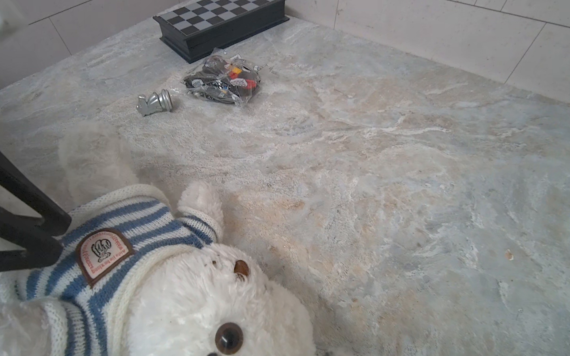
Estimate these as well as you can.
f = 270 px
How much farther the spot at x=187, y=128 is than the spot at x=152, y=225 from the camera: 201 millimeters.
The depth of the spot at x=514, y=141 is 389 millimeters.
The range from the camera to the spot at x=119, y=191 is 204 millimeters.
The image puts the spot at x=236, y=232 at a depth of 291 millimeters.
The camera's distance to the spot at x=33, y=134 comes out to 391 millimeters.
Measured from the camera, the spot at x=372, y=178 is 343 millimeters away.
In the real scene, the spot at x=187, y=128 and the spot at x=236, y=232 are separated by 188 millimeters, point to point.
